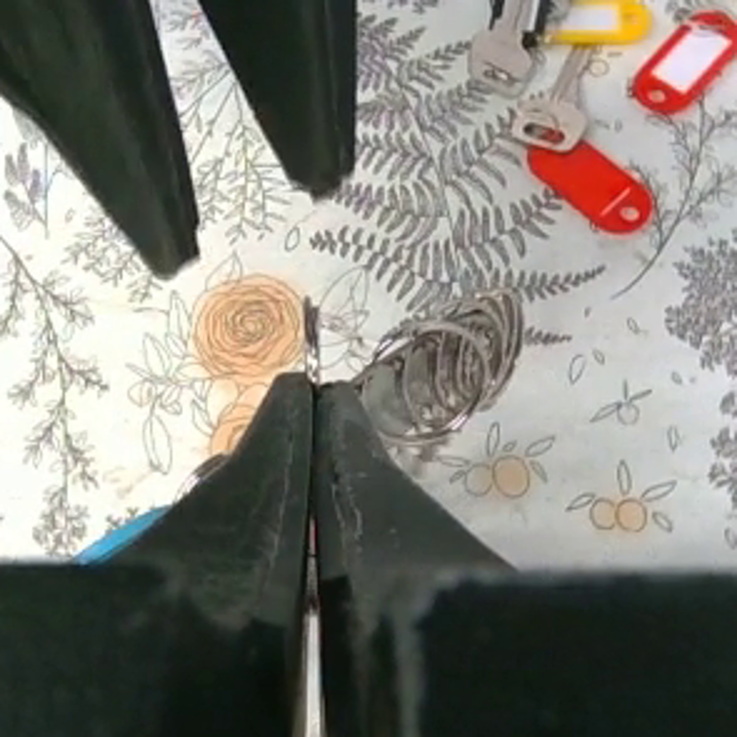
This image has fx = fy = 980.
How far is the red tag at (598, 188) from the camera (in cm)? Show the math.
Physical size ~ 3.9 cm
Edge pixels: (554, 152), (643, 225)
Apparent size = sqrt((643 - 554)**2 + (225 - 152)**2) = 115 px
Depth = focal length * physical size / apparent size = 980 * 3.9 / 115 = 33.2 cm
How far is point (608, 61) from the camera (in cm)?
35.8
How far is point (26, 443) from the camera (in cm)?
32.3
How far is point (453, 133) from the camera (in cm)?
35.3
